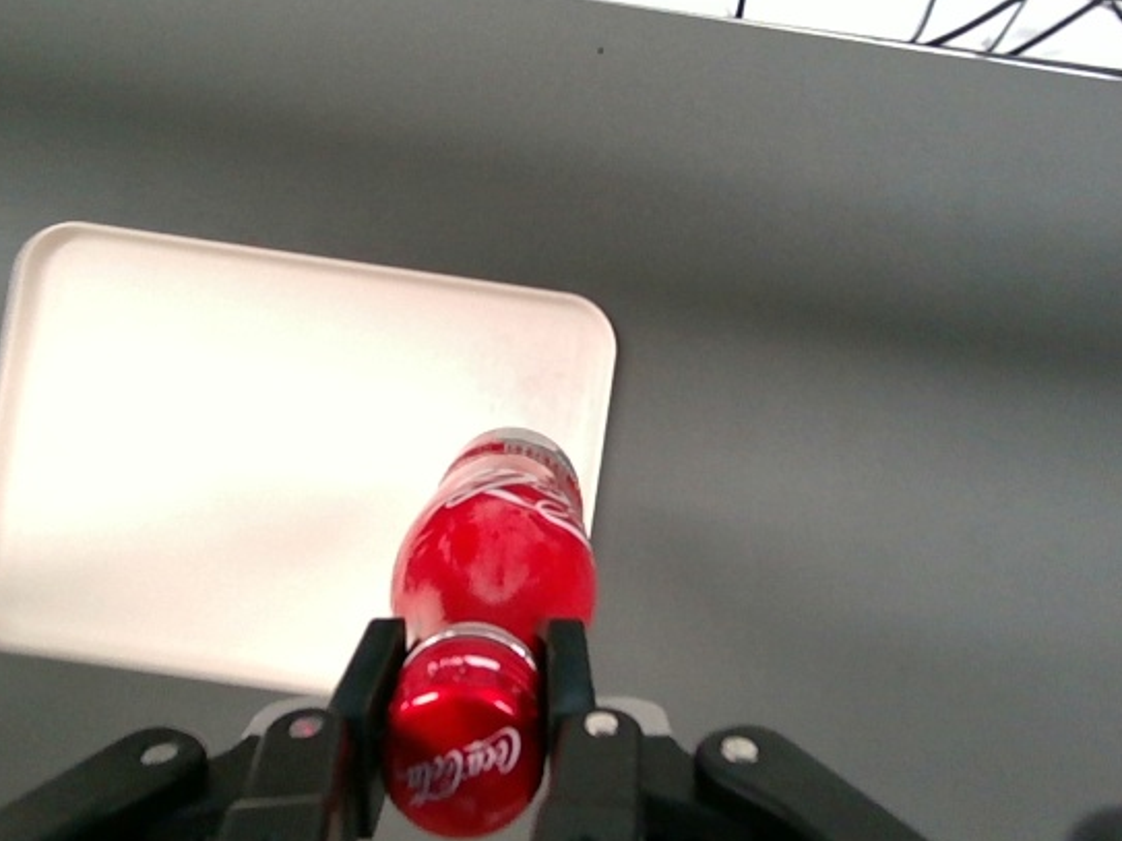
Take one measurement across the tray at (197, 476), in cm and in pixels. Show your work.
True size ≈ 27.0 cm
Opposite edges: (256, 687), (317, 259)
Apparent size = √((317 − 256)² + (687 − 259)²) = 432 px
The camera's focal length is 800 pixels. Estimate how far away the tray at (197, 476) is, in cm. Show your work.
Distance from the camera = focal length × true size / apparent size = 800 × 27.0 / 432 = 50.0 cm
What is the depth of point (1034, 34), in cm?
54.4
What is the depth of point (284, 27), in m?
0.508
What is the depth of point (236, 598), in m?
0.495
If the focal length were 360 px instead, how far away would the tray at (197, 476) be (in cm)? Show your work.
Distance from the camera = focal length × true size / apparent size = 360 × 27.0 / 432 = 22.5 cm
